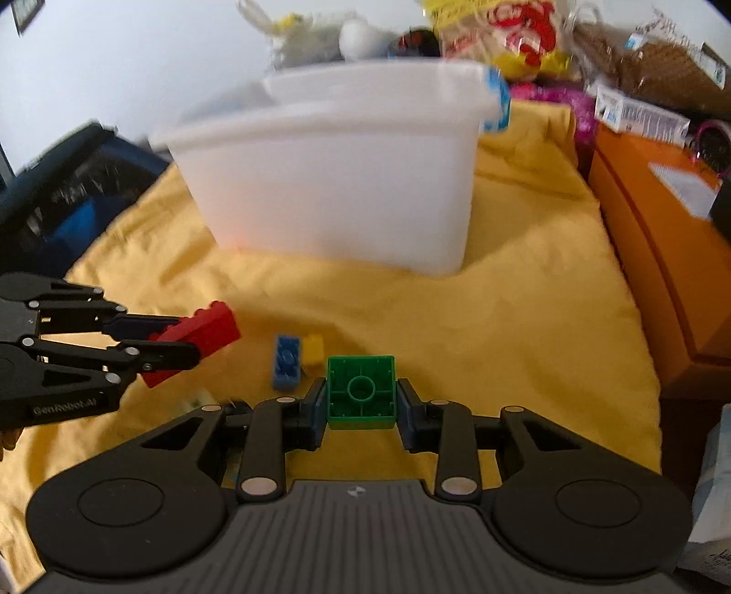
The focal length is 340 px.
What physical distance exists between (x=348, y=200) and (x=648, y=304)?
24.1cm

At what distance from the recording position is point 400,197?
0.211 metres

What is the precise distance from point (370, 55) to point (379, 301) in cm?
49.2

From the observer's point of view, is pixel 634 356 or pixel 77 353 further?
pixel 634 356

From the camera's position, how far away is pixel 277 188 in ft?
0.767

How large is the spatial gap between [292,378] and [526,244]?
21.3 centimetres

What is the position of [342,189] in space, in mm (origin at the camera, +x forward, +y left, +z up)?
(218, 14, 79)

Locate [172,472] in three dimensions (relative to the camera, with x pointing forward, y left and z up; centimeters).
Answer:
(5.4, 3.8, -3.3)

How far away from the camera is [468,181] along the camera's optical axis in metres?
0.196

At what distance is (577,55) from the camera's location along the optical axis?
0.297 meters

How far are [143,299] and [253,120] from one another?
0.622ft

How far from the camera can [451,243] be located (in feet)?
0.760

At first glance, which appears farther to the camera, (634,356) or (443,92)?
(443,92)

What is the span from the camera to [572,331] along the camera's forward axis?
7.82 inches

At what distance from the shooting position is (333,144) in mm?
189

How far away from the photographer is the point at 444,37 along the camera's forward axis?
0.418 meters

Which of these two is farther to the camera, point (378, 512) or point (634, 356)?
point (634, 356)

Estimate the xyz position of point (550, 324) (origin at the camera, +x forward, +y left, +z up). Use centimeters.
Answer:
(20.6, -12.7, -1.1)

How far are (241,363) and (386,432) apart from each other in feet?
0.364

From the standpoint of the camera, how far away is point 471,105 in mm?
146

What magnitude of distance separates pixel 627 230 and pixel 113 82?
1.291m

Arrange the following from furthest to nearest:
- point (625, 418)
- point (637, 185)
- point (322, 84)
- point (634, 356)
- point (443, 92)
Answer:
1. point (322, 84)
2. point (443, 92)
3. point (637, 185)
4. point (634, 356)
5. point (625, 418)

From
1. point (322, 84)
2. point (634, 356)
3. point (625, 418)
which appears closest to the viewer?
point (625, 418)
